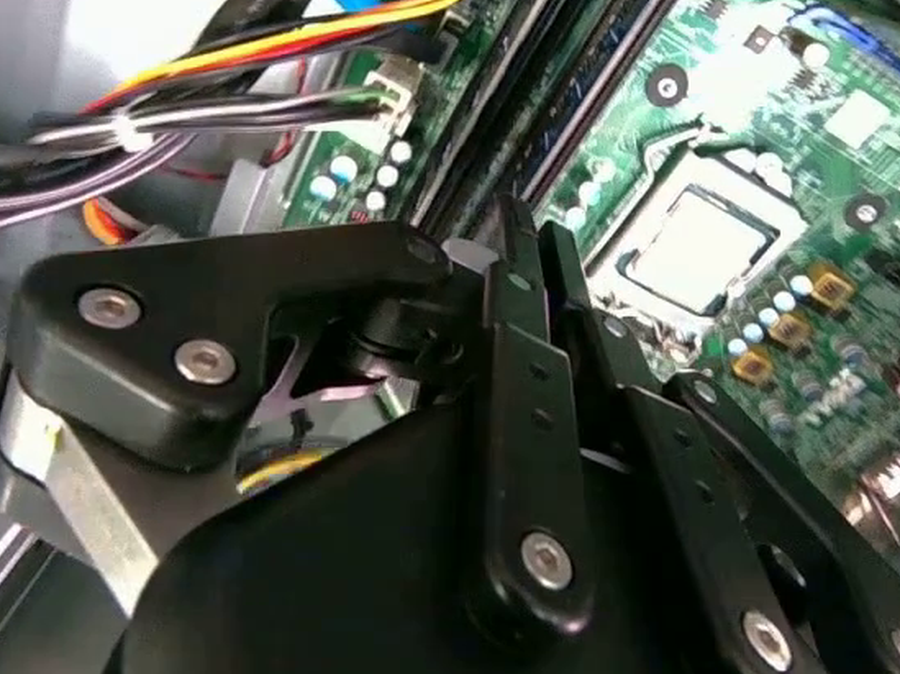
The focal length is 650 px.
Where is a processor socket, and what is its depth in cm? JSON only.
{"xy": [710, 228], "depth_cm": 19.9}
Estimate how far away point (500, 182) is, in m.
0.19
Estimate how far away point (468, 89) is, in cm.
18.1
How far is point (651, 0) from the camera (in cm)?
16.1
